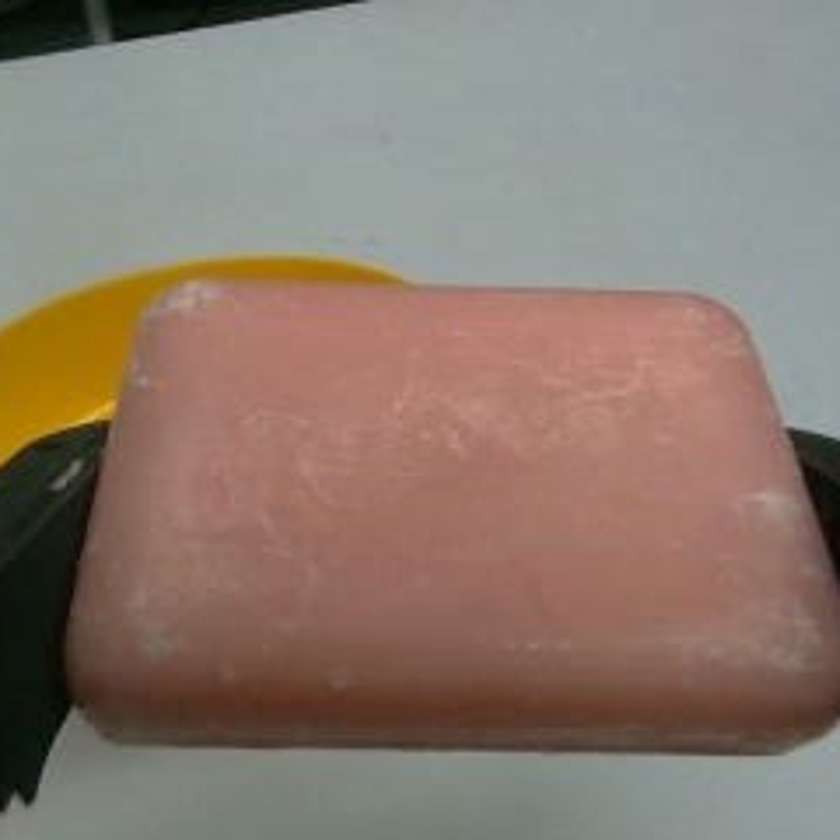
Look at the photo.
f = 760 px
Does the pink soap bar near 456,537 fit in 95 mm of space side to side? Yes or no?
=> Yes.
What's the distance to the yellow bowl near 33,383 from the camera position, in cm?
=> 19.0 cm.
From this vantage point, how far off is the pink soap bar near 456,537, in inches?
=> 2.9 in.
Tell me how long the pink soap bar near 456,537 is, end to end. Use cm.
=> 7.2 cm.
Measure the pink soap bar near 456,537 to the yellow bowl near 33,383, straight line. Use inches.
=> 5.9 in.
